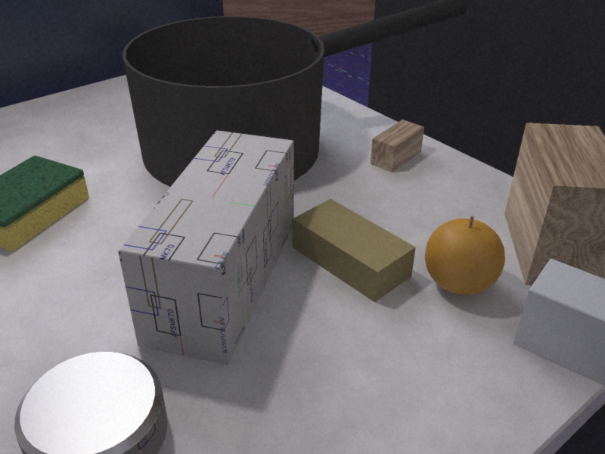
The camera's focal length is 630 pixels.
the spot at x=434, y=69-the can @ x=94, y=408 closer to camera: can @ x=94, y=408
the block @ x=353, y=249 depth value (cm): 49.9
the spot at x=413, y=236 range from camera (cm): 56.6
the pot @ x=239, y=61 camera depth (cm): 73.6
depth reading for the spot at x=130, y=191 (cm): 62.3
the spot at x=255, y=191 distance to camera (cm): 46.1
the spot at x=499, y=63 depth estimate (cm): 97.3
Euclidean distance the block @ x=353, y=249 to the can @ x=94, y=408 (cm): 22.7
